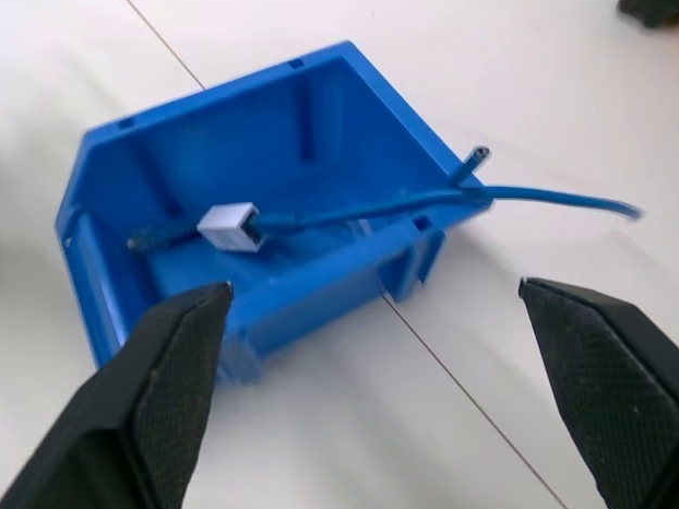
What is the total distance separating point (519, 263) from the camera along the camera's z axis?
249 mm

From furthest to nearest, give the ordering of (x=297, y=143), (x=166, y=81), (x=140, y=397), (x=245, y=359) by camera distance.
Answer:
(x=166, y=81)
(x=297, y=143)
(x=245, y=359)
(x=140, y=397)

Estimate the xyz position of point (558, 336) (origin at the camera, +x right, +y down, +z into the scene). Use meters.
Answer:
(0.044, 0.017, 0.087)

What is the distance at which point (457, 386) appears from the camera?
0.222m

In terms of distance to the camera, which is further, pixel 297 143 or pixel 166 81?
pixel 166 81

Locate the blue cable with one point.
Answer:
[350,211]

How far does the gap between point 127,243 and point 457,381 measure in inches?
7.89

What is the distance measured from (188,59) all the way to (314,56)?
0.196 metres

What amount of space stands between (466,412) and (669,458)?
165 mm

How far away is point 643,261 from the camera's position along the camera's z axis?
0.816ft

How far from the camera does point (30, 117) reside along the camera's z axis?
0.341 m

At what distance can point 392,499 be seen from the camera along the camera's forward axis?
19.6 centimetres

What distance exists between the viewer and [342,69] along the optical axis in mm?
232

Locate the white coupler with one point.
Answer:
[229, 227]

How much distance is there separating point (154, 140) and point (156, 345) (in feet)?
0.598

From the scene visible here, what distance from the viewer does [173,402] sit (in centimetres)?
6.6

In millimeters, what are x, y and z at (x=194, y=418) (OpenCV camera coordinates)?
(-25, 29, 75)

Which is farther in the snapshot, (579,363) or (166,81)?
(166,81)

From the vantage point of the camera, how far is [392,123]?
214 mm
